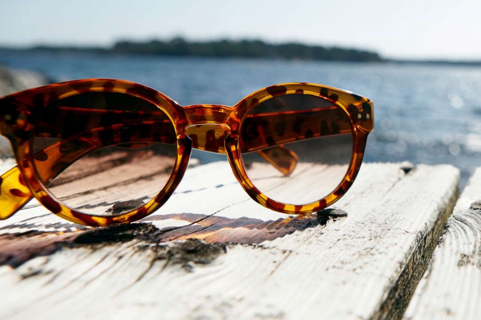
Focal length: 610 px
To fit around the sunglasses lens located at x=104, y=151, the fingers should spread 4.7 centimetres.
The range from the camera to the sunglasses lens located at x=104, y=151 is 20.4 centimetres.
